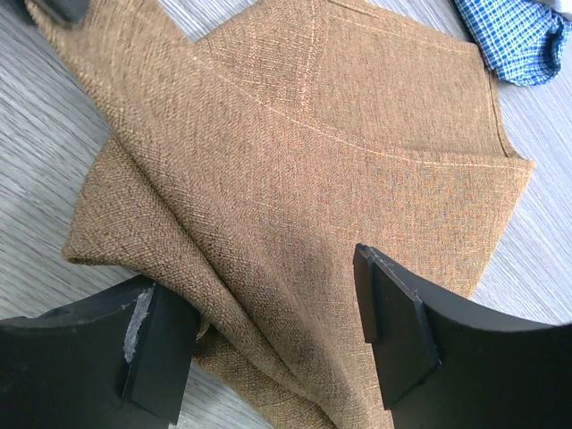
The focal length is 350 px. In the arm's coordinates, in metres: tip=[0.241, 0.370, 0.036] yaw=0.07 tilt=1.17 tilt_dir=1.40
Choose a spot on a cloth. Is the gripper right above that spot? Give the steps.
Cloth: at (320, 127)
Spot straight below the gripper: (273, 257)
Error right in the image ≈ 0.029 m
Error up in the image ≈ 0.071 m
Image right, in the arm's axes = (cos(yaw), sin(yaw)) = (cos(0.07), sin(0.07)) = (0.998, 0.070)
Image up, in the arm's axes = (-sin(yaw), cos(yaw)) = (-0.070, 0.998)
Move = error right × image right + error up × image up = 0.029 × (0.998, 0.070) + 0.071 × (-0.070, 0.998) = (0.024, 0.073) m
New position = tip + move = (0.241, 0.370) + (0.024, 0.073) = (0.265, 0.443) m
Distance to move = √(0.024² + 0.073²) = 0.077 m
Lined up (within 0.02 m)? 0.077 ≥ 0.02, so no
